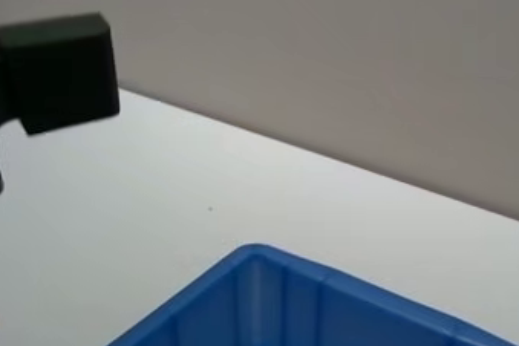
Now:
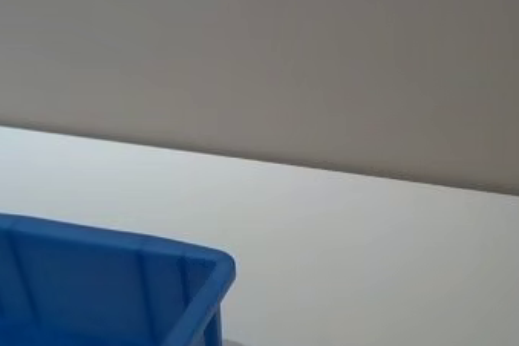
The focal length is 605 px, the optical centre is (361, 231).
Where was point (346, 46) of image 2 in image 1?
out of view
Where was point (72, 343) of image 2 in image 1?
out of view
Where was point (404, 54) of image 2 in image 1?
out of view
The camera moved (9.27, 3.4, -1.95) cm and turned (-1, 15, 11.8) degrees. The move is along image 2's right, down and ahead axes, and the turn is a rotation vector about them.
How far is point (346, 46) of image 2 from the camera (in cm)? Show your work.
In image 1: out of view, so can't triangulate
Estimated depth ≈ 50.4 cm
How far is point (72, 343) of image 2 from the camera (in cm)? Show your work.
In image 1: out of view, so can't triangulate
Estimated depth ≈ 34.9 cm
